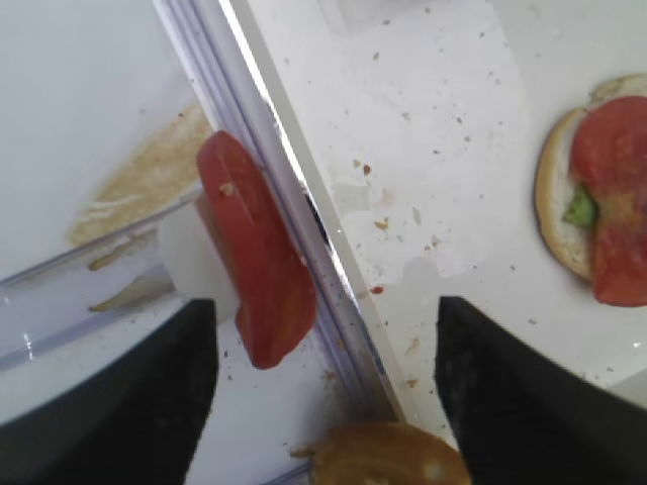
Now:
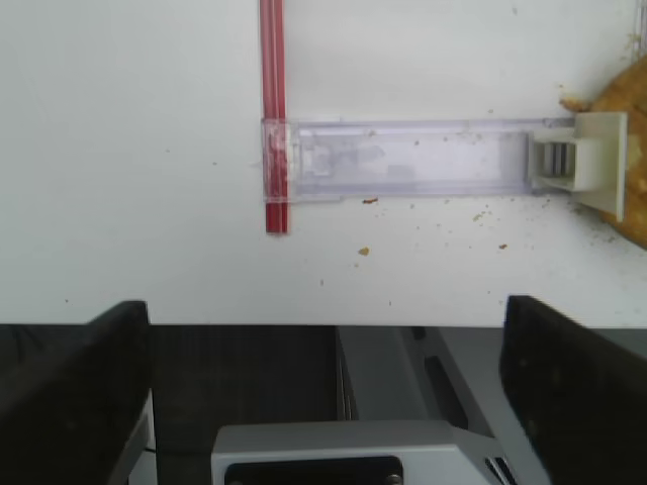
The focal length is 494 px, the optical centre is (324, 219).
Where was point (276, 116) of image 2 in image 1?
out of view
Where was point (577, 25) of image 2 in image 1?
[274, 394]
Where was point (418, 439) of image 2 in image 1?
out of view
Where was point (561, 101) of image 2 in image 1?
[291, 454]
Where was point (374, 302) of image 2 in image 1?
out of view
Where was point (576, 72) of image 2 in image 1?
[293, 427]
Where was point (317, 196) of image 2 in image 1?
out of view
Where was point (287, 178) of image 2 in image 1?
out of view
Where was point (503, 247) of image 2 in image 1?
out of view
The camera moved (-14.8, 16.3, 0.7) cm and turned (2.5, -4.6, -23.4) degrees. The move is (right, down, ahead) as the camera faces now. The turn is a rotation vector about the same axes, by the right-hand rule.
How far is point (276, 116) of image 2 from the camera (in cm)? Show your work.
Match in image 1: out of view, so can't triangulate
Estimated depth ≈ 22.9 cm
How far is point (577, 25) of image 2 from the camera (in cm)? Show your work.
Match in image 1: (274, 394)
Lens distortion: small
Corrected for the turn = (274, 394) rotated by (-2.5, 4.6, 23.4) degrees = (242, 389)
Parallax in y = 389 - 25 = 364 px
Pixels from centre = 389 - 219 = 170 px
Depth = (focal length · move down - pixels from centre · move ahead) / parallax = (494 · 16.3 - 170 · 0.7) / 364 = (8052.2 - 119) / 364 = 7933.2 / 364 = 21.8 cm
